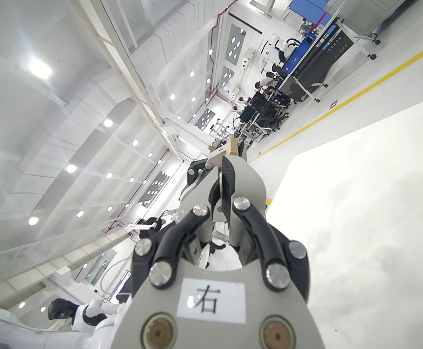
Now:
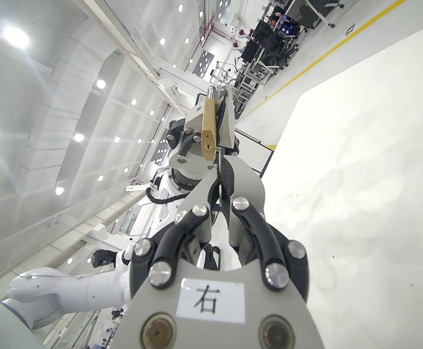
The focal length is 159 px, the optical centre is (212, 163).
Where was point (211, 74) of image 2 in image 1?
[211, 128]
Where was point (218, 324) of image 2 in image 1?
on the gripper
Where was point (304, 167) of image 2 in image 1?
[300, 226]
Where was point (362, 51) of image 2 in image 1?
[345, 122]
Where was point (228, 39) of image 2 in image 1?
[229, 102]
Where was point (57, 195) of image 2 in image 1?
[30, 225]
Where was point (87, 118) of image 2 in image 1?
[86, 151]
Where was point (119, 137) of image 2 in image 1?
[112, 174]
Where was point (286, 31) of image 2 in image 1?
[278, 101]
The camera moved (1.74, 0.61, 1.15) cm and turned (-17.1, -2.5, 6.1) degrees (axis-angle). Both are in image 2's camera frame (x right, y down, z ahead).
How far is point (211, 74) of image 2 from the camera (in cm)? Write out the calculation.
Same point in image 1: (211, 128)
Lens distortion: small
Without the rotation = (211, 128) rotated by (17.1, 2.5, -6.1) degrees = (211, 73)
Disparity in y = 73 - 74 = -1 px, too small to triangulate
Depth by eye ≈ 598.3 cm
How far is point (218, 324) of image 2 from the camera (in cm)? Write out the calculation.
Same point in image 1: it moves with the camera, so can't triangulate
Depth by eye ≈ 5.1 cm
